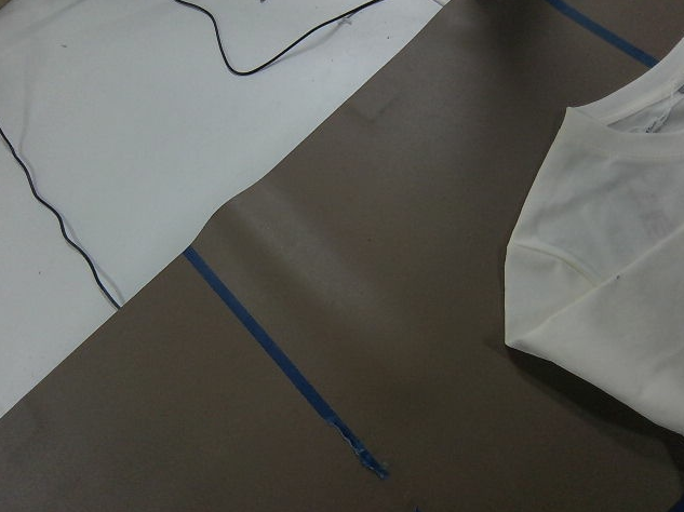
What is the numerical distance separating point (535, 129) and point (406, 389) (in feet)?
0.792

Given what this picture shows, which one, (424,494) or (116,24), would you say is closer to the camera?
(424,494)

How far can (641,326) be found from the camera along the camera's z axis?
1.173 feet

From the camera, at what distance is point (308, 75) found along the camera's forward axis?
61.3 cm

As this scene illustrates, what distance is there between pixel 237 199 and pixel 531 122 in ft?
0.866

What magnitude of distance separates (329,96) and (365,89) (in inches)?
5.49

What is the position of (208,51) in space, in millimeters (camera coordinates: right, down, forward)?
(-174, -267, 655)

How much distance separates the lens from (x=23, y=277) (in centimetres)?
59.9

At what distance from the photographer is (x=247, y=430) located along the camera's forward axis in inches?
15.40

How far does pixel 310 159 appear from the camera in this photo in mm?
455

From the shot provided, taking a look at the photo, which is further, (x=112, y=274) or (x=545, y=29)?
(x=112, y=274)

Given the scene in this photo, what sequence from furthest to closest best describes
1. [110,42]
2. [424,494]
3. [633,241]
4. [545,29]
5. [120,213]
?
[110,42] > [120,213] > [545,29] > [633,241] > [424,494]

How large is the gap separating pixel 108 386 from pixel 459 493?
0.967 feet

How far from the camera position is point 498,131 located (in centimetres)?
43.0

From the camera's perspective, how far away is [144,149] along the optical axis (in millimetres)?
624

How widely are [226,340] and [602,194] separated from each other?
32.4 cm

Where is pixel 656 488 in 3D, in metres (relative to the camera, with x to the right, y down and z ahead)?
(0.207, 0.154, 0.328)

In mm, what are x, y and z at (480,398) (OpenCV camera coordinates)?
(101, 104, 367)

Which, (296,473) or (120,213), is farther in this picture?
(120,213)

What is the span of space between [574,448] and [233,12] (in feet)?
2.090

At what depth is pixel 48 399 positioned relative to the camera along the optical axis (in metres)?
0.431

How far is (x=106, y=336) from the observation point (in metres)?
0.439

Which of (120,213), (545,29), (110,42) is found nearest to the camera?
(545,29)
